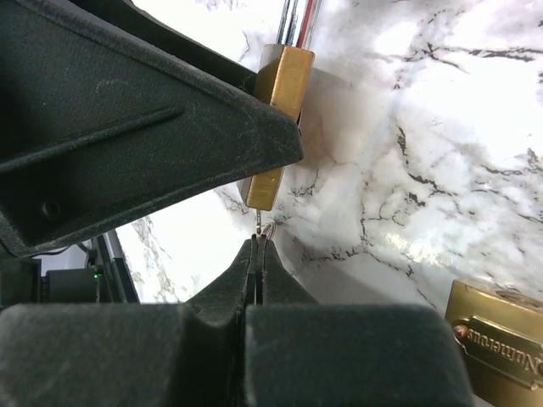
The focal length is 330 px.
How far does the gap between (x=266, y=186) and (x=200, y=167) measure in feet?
0.073

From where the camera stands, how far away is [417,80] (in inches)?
4.42

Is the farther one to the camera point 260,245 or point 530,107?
point 260,245

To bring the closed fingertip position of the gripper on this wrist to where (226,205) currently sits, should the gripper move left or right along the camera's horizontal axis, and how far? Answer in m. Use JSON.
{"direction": "left", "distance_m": 0.023}

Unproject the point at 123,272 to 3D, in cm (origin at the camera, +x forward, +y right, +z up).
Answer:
(38.8, -17.6, -7.9)

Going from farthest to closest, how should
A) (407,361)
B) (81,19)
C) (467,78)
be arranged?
1. (467,78)
2. (81,19)
3. (407,361)

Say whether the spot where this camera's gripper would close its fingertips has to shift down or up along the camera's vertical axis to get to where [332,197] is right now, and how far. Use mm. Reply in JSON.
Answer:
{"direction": "up", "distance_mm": 23}

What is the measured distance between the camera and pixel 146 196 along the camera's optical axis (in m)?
0.094

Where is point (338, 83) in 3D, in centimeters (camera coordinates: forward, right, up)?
(13.9, 2.7, 5.1)

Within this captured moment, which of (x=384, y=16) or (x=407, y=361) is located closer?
(x=407, y=361)

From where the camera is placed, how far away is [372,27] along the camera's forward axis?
127mm

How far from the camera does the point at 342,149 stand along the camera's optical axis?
13.6cm

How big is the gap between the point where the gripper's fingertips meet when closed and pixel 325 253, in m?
0.029

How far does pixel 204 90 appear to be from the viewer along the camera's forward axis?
0.087 metres

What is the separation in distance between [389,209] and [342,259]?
0.029m

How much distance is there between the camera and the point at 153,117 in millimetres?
86

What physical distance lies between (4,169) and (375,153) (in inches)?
4.41

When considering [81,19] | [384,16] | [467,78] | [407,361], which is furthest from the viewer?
[384,16]

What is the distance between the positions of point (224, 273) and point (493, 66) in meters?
0.100

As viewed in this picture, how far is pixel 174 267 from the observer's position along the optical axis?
262 millimetres

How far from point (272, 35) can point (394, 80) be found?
0.086m

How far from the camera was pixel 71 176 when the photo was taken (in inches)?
3.54

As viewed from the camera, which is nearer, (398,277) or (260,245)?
(398,277)

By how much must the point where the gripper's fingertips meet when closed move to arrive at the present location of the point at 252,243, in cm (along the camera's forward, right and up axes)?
(-0.9, -0.3, 0.4)

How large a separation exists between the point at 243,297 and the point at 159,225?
0.741ft

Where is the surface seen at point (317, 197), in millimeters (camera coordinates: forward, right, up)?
(145, 19, 3)

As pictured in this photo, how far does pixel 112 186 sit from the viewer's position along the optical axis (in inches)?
3.66
